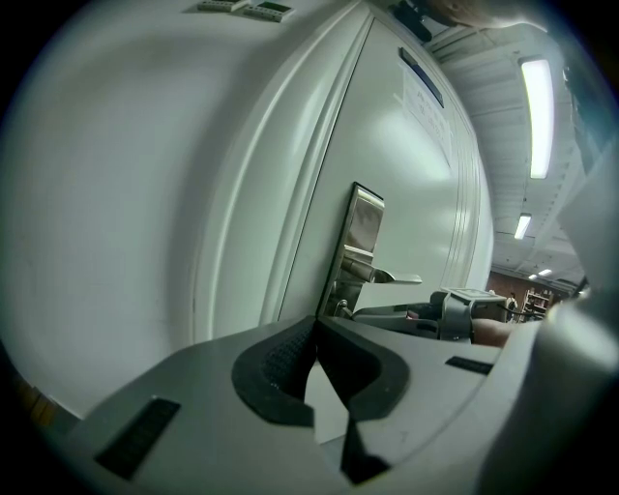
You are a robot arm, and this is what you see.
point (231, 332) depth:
158 mm
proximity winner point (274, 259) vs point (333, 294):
Point (274, 259)
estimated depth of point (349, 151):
207 mm
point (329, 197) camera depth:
205 mm
